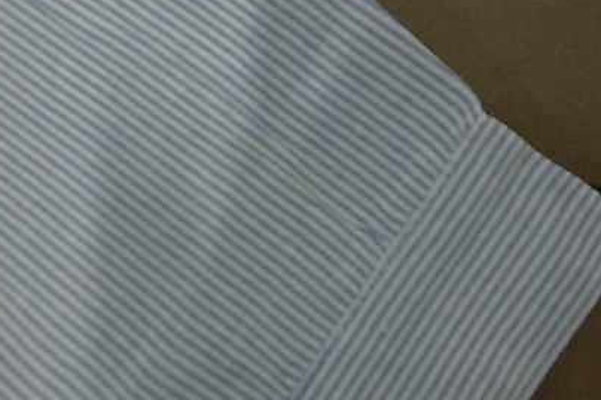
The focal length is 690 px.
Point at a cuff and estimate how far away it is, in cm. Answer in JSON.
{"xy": [482, 310], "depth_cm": 15.1}
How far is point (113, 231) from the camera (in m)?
0.161
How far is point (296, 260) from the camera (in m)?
0.156
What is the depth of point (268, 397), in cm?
15.4
